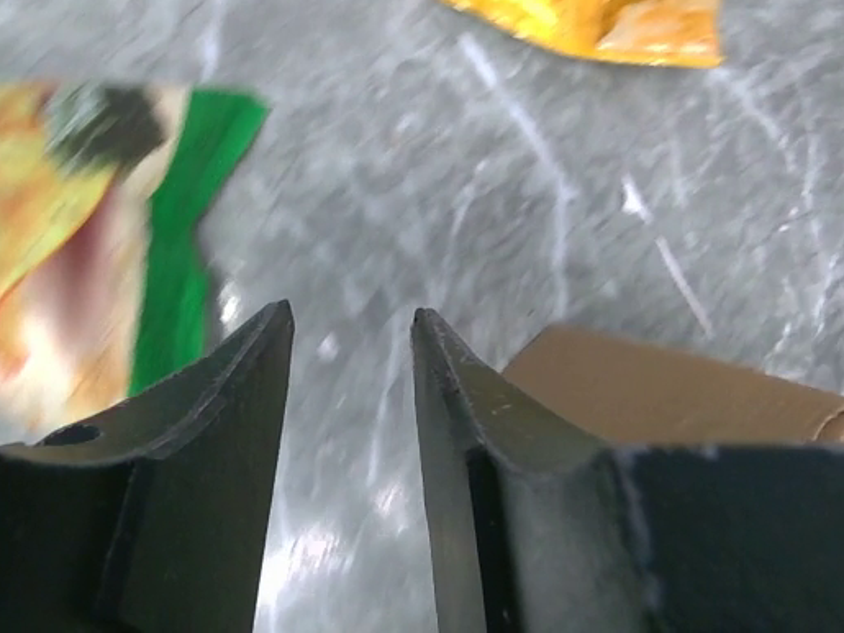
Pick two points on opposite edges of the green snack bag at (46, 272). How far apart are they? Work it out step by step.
Real size: about 12.5 cm
Edges: (36, 431), (60, 84)
Size in the image = sqrt((60 - 36)^2 + (431 - 84)^2) = 348 px
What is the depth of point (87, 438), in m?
0.072
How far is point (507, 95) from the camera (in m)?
0.331
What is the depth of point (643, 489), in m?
0.032
